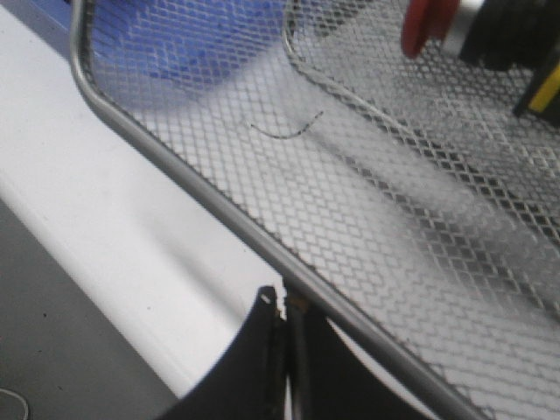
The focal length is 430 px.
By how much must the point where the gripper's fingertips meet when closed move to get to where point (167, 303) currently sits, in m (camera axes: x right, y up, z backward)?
(-0.052, -0.014, -0.078)

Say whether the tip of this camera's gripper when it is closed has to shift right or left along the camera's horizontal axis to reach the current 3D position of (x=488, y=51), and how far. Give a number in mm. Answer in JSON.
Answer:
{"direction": "right", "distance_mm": 64}

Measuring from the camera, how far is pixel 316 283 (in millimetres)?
96

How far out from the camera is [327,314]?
9.4cm

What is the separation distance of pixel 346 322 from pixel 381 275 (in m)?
0.114

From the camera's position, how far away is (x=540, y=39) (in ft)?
0.414

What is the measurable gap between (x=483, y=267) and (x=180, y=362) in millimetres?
143

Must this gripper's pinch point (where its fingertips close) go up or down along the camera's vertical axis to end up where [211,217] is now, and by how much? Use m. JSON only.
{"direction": "up", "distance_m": 0.023}

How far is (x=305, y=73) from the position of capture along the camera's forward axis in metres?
0.210

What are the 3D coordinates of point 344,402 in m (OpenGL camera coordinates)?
(0.010, -0.030, -0.064)

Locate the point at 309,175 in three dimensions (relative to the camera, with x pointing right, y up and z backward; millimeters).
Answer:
(17, 13, -228)

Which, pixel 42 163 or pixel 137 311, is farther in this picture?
pixel 42 163

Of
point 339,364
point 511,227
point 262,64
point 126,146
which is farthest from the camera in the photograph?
point 262,64

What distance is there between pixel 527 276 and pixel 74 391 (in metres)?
0.884

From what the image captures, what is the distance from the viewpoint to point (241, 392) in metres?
0.068

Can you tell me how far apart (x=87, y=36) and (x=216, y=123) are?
0.371 ft

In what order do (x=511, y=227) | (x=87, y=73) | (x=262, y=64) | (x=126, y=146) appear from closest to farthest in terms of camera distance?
(x=87, y=73), (x=511, y=227), (x=126, y=146), (x=262, y=64)

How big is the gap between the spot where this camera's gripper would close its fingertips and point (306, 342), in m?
0.034

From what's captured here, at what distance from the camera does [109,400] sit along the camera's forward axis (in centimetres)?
83.5

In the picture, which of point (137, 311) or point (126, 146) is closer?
point (137, 311)

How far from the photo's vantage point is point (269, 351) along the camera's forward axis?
0.082m

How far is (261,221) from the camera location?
21.4 cm

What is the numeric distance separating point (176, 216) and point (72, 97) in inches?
4.08

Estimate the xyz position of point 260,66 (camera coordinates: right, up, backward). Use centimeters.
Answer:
(-1.1, 8.2, -26.6)

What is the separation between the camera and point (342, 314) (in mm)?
93

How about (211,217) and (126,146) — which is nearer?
(211,217)

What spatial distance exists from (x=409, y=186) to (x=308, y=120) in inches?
2.66
